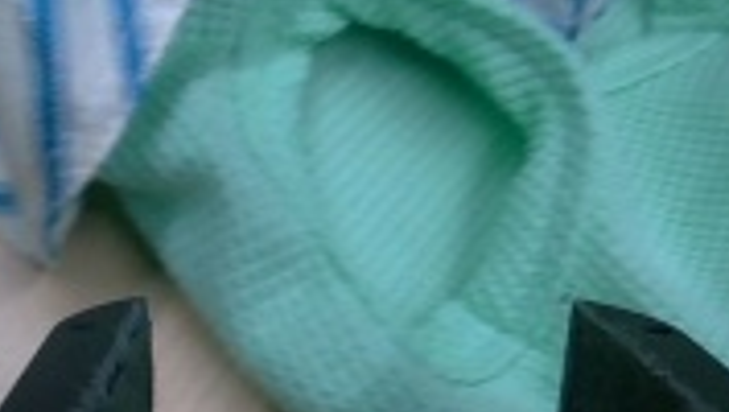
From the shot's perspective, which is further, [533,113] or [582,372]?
[533,113]

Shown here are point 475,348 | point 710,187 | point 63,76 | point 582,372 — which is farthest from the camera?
point 710,187

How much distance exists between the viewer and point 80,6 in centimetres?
12.3

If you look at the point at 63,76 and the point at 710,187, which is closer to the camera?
the point at 63,76

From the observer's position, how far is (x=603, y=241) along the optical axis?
0.151 m

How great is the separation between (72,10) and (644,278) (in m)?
0.098

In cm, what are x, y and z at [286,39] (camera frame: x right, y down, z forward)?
(-1.4, -2.9, 16.2)

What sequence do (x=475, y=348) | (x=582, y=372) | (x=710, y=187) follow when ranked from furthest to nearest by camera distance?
(x=710, y=187)
(x=475, y=348)
(x=582, y=372)

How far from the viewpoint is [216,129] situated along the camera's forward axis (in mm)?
138

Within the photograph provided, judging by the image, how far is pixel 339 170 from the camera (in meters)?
0.160

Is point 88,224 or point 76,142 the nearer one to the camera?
point 76,142

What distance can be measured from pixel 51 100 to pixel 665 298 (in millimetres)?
100

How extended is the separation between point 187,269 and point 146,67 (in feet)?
0.101

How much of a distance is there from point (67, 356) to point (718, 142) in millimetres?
132

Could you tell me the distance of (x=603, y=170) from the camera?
155 mm

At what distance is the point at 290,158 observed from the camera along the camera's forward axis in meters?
0.148

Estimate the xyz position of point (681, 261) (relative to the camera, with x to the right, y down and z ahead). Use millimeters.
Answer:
(54, 10, 160)

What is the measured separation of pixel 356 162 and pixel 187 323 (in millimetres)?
42

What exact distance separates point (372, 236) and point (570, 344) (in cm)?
6.0

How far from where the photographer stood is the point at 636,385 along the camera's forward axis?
0.284 ft

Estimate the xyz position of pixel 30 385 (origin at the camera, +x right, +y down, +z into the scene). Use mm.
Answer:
(-30, 16, 76)

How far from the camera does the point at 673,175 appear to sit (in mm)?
174

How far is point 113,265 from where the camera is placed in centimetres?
14.7
